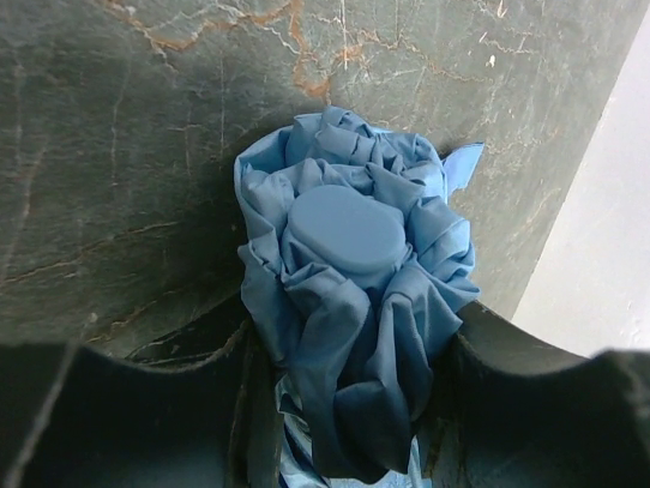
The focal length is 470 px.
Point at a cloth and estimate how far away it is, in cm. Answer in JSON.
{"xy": [354, 347], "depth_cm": 7.6}
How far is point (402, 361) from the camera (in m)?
0.078
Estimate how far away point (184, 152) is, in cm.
10.4
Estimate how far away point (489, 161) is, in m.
0.296
